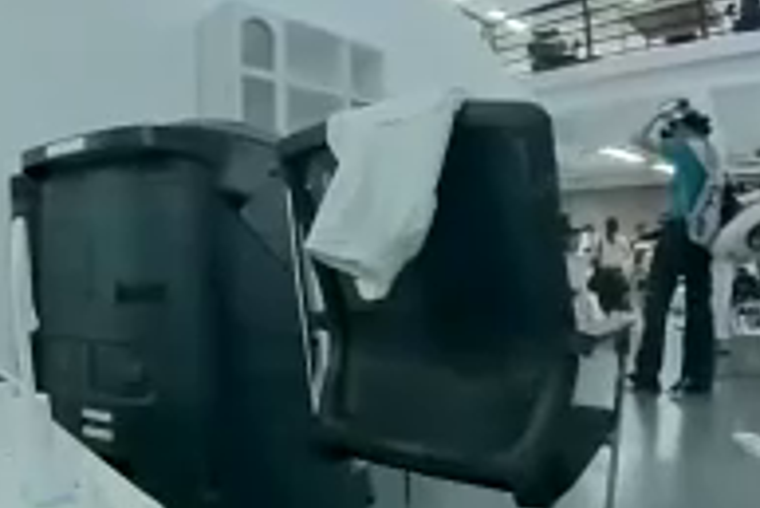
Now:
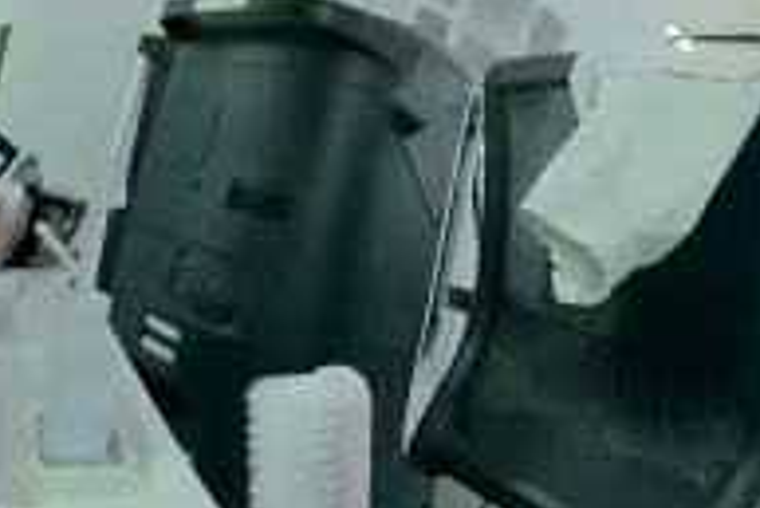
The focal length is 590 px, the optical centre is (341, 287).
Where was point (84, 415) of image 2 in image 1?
[48, 472]
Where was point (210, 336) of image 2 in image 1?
[135, 408]
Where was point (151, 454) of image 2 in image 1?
[105, 487]
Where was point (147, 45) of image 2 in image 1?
[18, 189]
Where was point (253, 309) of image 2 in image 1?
[162, 376]
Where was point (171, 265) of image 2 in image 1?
[88, 362]
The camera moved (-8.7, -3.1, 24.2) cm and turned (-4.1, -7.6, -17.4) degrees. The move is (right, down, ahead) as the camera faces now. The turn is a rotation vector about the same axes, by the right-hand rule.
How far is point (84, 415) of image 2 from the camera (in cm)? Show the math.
Match in image 1: (48, 472)
Lens distortion: too large to triangulate
Depth by eye ≈ 50.0 cm
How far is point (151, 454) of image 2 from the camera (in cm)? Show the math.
Match in image 1: (105, 487)
Lens distortion: too large to triangulate
Depth by eye ≈ 47.7 cm
